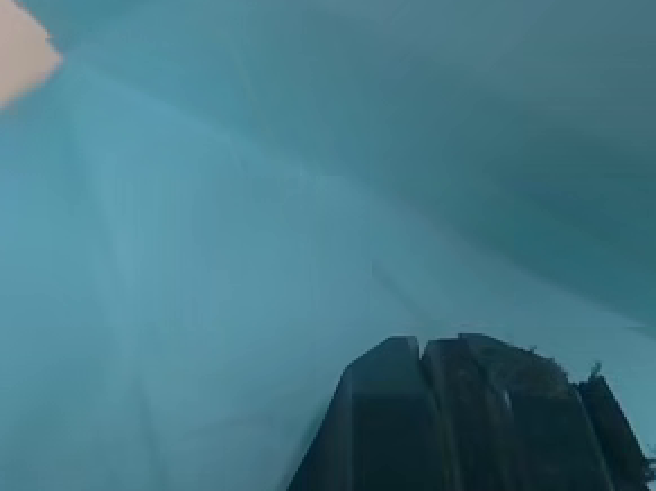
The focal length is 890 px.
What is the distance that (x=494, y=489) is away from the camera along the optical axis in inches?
2.44

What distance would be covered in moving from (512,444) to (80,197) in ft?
0.20

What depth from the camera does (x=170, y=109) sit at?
110 millimetres

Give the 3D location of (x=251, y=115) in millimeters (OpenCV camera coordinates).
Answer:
(-9, -16, 109)

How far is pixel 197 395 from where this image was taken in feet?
0.31

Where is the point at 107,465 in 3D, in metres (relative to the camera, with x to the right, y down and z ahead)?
(-0.022, 0.022, 0.088)

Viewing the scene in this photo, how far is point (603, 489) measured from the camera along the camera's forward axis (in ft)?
0.21

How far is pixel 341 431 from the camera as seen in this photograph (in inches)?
2.81

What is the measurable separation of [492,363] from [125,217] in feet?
0.15

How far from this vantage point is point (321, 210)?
106 millimetres

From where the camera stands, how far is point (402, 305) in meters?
0.10

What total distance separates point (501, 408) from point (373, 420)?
0.033 feet

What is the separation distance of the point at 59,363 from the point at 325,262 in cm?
3.1

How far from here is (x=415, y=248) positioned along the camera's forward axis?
0.10 metres

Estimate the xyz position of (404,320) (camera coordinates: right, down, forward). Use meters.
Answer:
(0.009, 0.009, 0.099)

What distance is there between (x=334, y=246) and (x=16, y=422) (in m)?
0.04

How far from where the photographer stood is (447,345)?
8.0 cm

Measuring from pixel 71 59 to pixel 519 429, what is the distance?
7.4cm
